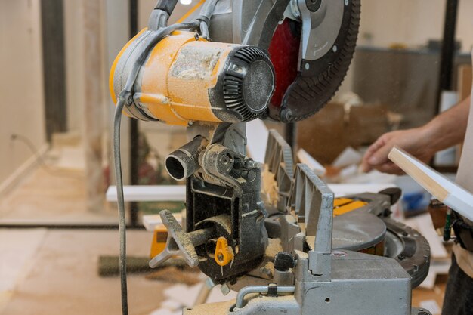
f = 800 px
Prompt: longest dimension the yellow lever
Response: 0.04 meters or so.

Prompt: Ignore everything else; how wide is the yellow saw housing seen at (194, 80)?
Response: Something like 0.13 meters.

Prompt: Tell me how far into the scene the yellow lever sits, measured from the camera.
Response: Depth: 1.22 meters.

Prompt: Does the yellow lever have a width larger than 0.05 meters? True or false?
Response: false

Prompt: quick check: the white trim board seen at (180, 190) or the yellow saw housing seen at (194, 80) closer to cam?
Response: That's the yellow saw housing.

